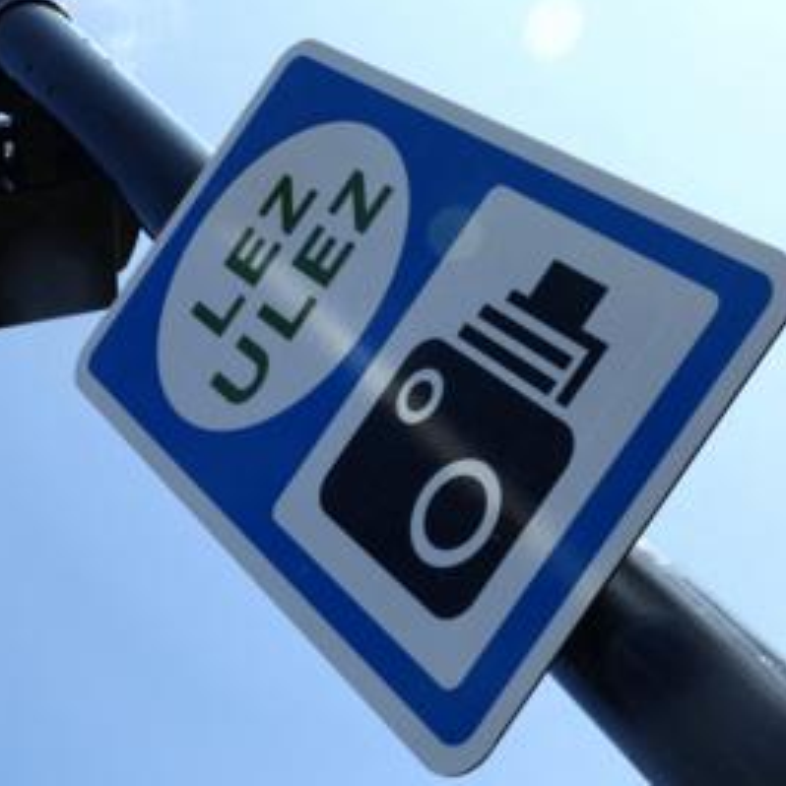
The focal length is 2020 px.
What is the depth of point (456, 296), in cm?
187.1
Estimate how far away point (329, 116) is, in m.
2.175
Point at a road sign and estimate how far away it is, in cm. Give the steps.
Location: (429, 382)
Edges: (229, 140), (595, 589)
Size in pixels = √((595 - 229)² + (589 - 140)²) = 579 px
Actual size ≈ 53.0 cm
Depth = focal length · actual size / size in pixels = 2020 · 53.0 / 579 = 184.9 cm
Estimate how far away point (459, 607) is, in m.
1.738
